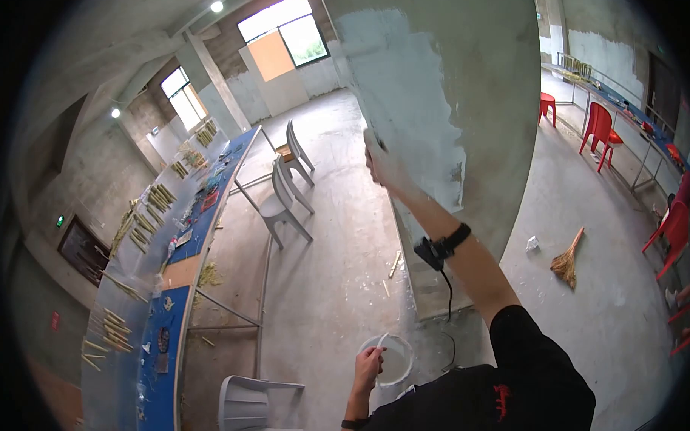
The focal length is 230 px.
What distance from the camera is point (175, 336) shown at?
963 mm

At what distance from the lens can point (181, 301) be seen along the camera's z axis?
1.156 metres

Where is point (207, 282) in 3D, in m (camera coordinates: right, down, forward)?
(-1.711, 0.796, 2.413)

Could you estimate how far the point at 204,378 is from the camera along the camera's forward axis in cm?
156.3

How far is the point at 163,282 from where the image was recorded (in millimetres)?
1334

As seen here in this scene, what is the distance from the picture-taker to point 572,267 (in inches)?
45.14

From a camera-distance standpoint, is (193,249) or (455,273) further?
(193,249)

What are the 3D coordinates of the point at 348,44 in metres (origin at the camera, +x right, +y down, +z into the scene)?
(0.002, -0.322, 0.347)

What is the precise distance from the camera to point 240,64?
4.959 metres

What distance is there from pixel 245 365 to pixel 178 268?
0.958m

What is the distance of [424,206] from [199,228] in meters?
1.866

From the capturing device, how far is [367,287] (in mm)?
1766

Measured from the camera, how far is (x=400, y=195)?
0.375 metres

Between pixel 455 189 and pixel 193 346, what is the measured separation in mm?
2753

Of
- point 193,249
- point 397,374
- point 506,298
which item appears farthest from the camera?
point 193,249

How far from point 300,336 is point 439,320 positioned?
1.078 m

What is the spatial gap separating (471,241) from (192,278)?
5.159 ft

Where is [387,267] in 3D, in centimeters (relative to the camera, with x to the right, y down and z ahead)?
(34.1, 42.0, 181.0)

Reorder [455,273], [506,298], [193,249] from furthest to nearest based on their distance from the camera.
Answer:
[193,249] > [455,273] > [506,298]

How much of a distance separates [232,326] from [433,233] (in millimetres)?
2263

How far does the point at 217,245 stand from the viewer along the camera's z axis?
2810 millimetres

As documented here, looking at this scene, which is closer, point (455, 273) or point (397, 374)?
point (455, 273)
